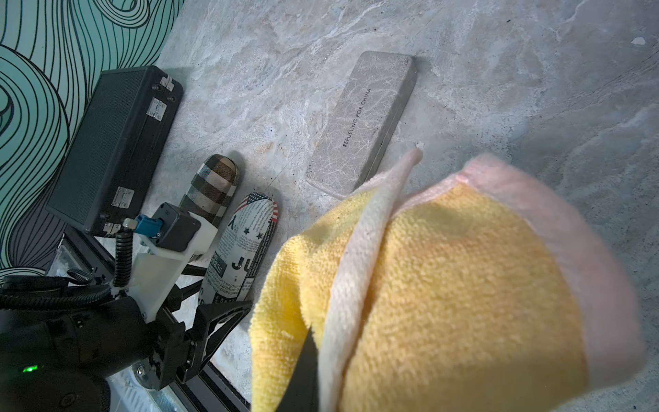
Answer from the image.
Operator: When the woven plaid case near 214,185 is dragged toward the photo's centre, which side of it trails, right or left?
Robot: left
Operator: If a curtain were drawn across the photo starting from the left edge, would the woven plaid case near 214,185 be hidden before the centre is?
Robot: yes
